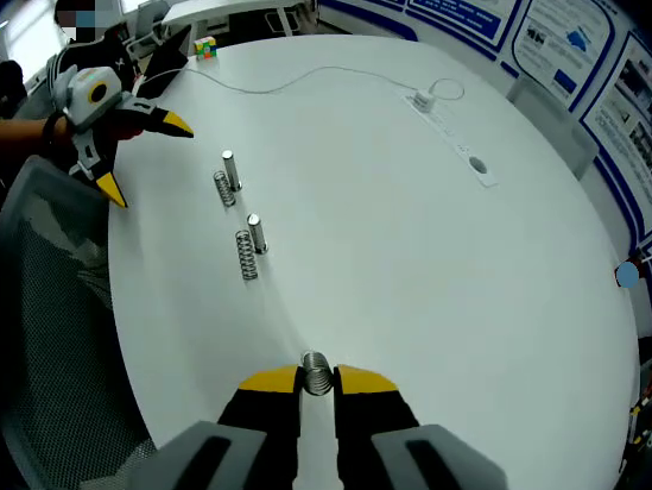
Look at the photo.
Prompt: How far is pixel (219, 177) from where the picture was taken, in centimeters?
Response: 28.5 centimeters.

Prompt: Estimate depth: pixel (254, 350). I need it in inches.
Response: 8.4 inches.

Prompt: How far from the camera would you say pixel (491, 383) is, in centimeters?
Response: 21.5 centimeters.

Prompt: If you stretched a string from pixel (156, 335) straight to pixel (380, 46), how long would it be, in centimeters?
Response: 92.9 centimeters.

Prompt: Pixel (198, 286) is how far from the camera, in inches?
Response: 9.2 inches.

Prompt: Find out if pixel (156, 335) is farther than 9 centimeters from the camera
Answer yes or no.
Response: Yes.

